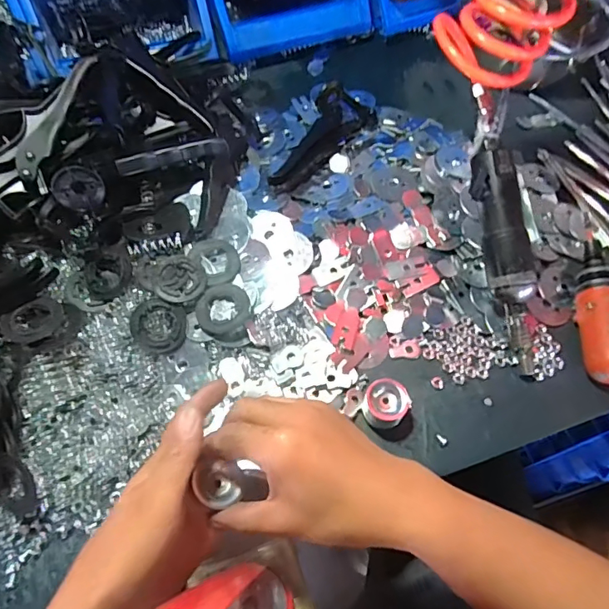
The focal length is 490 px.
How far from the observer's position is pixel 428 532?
0.28 m

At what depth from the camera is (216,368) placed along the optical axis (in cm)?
43.1

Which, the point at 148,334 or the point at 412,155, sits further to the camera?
the point at 412,155

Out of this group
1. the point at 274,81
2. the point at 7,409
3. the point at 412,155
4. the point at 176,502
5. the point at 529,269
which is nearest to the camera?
the point at 176,502

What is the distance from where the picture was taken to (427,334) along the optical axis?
18.08 inches

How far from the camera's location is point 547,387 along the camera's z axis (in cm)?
44.0

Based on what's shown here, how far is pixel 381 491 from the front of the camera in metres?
0.29

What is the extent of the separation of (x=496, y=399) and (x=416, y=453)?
88 millimetres

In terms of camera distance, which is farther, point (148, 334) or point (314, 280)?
point (314, 280)

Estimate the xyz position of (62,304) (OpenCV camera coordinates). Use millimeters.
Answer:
(-211, 0, 430)

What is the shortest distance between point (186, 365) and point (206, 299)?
0.06 meters

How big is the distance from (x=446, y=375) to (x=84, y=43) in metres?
0.47

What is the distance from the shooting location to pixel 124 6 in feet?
2.12

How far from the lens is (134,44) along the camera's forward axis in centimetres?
50.0

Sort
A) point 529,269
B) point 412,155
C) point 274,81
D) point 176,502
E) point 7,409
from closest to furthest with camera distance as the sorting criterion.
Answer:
point 176,502, point 7,409, point 529,269, point 412,155, point 274,81

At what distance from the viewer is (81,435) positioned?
401mm

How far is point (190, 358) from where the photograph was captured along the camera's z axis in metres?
0.43

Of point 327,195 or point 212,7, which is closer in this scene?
point 327,195

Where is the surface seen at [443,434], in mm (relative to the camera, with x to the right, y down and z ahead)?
(117, 110, 416)

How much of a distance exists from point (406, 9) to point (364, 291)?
0.41m

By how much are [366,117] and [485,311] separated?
27.4 centimetres

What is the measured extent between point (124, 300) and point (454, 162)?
14.48 inches

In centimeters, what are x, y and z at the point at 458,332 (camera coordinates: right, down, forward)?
(14.5, 2.6, 46.2)
